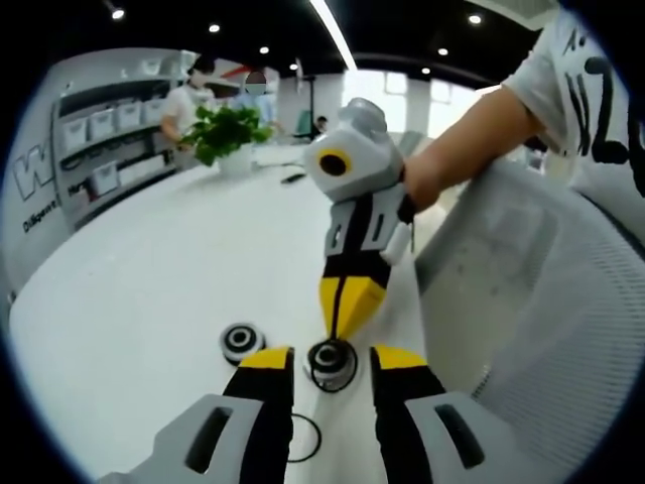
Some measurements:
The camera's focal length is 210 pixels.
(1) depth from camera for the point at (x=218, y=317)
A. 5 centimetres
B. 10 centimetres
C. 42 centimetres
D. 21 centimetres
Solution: D. 21 centimetres
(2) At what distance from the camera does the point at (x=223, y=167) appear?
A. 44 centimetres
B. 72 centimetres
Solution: B. 72 centimetres
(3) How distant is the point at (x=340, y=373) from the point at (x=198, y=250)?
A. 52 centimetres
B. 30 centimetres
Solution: B. 30 centimetres
